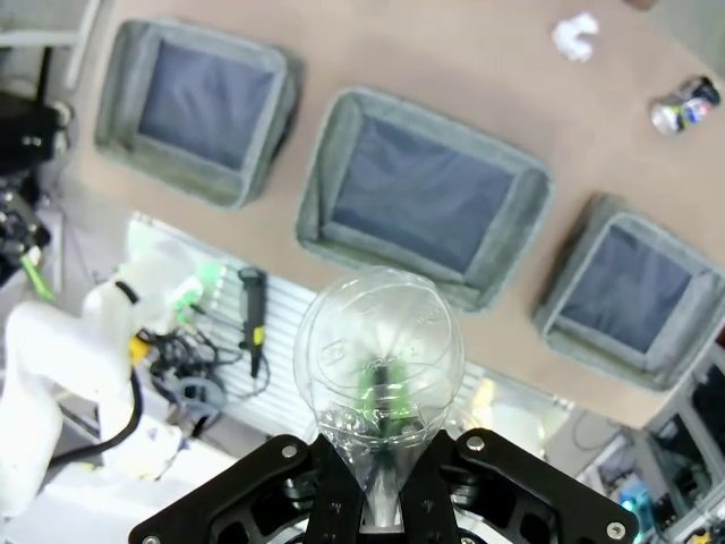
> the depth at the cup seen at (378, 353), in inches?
4.5 inches
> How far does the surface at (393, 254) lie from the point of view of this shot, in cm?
59.3 centimetres
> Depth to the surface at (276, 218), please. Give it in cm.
61.0 centimetres
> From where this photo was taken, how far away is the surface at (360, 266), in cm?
54.7 centimetres
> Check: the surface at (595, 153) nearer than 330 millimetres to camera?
no
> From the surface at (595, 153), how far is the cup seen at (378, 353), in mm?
527 millimetres
